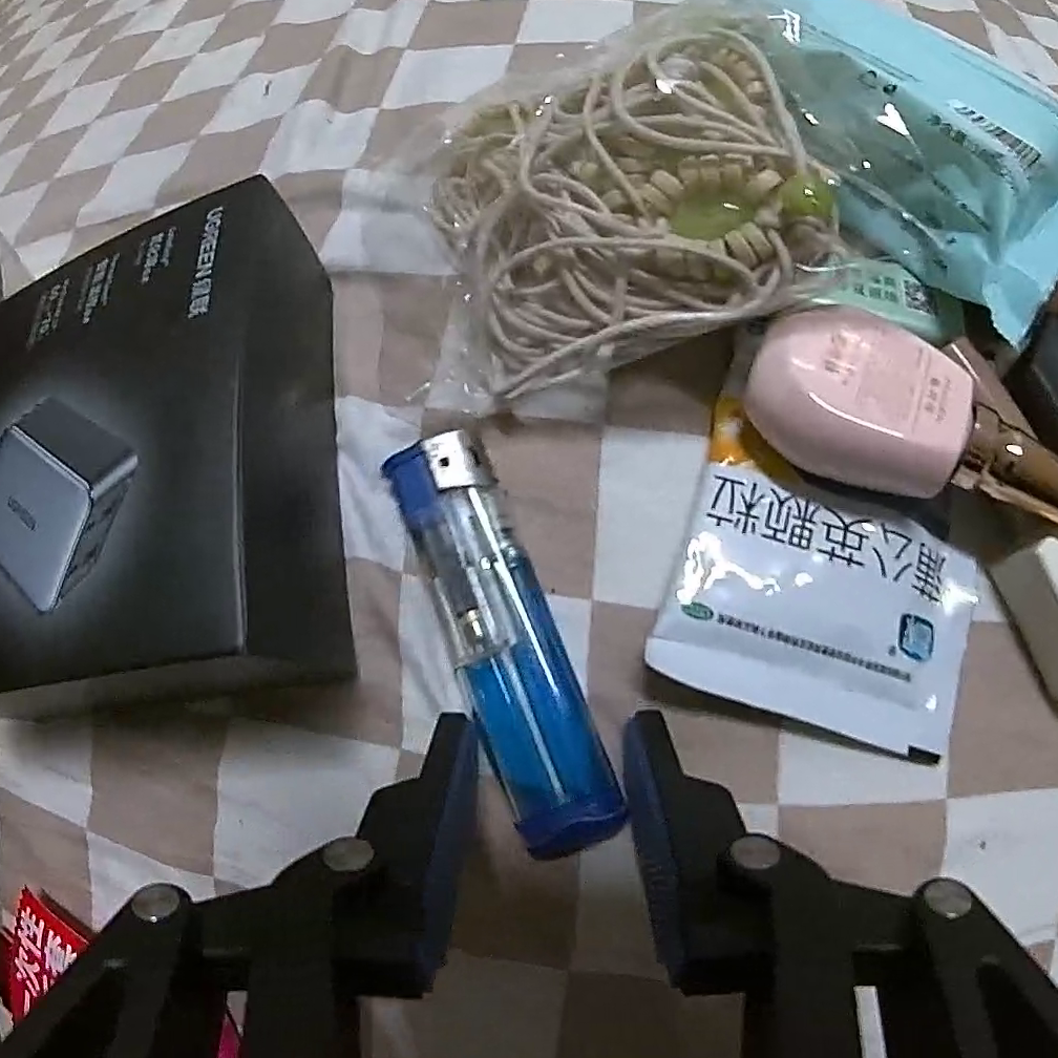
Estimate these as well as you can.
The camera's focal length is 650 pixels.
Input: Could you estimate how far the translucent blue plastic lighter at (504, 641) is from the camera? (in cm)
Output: approximately 11.9 cm
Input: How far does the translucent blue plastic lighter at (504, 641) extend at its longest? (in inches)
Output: approximately 3.4 in
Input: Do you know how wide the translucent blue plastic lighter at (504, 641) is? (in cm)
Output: approximately 2.1 cm
